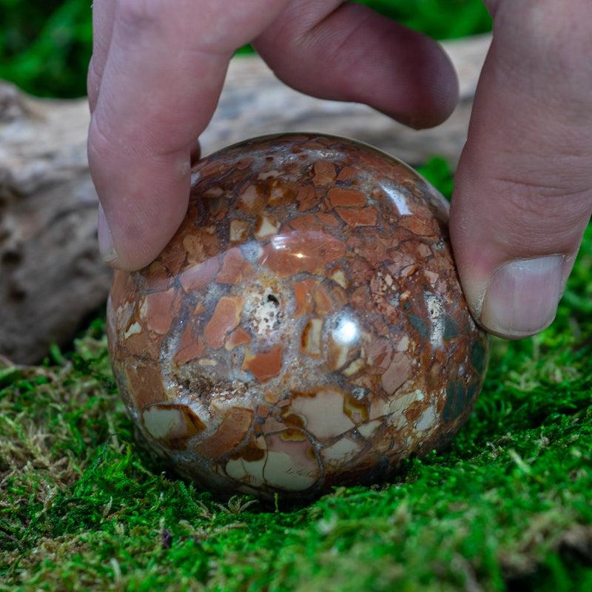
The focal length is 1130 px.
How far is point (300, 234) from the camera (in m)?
0.190
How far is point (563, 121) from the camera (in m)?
0.174
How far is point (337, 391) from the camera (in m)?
0.185
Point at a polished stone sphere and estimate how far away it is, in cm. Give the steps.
Pixel: (297, 323)
Endpoints: (163, 456), (433, 190)
Apparent size = √((433 − 163)² + (456 − 190)²) = 379 px
Physical size ≈ 6.4 cm
Distance = focal length × physical size ÷ apparent size = 1130 × 6.4 ÷ 379 = 19.1 cm
